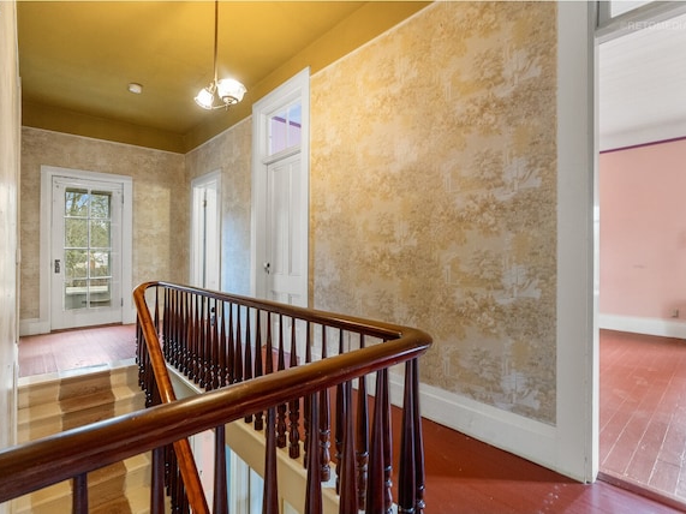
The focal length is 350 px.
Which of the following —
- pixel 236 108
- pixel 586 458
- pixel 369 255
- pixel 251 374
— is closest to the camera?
pixel 586 458

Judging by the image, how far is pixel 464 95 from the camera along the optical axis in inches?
87.8

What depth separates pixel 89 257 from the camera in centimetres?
510

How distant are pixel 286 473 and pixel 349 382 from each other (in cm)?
125

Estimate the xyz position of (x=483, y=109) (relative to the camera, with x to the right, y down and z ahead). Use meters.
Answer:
(0.83, -0.88, 2.13)

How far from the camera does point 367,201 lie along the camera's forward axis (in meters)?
2.83

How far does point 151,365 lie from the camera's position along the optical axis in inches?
102

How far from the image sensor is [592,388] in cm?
175

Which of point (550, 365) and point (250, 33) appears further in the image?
point (250, 33)

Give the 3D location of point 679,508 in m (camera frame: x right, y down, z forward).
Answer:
(1.46, 1.10, 1.59)

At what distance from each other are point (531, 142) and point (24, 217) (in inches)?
233

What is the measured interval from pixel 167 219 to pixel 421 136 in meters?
4.75

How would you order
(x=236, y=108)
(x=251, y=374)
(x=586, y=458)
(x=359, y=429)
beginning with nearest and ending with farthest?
(x=359, y=429), (x=586, y=458), (x=251, y=374), (x=236, y=108)

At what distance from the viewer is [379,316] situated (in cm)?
272

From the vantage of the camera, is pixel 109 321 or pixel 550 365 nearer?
pixel 550 365

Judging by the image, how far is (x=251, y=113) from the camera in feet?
13.7

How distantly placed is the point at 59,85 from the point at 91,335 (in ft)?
10.4

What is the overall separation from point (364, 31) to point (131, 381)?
12.5 ft

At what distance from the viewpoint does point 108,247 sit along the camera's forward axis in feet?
17.2

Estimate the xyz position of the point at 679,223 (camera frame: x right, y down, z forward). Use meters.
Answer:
(4.62, -0.45, 5.04)

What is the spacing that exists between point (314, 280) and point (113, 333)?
3401 millimetres

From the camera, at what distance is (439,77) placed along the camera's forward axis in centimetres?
235

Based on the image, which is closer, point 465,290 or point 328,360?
point 328,360
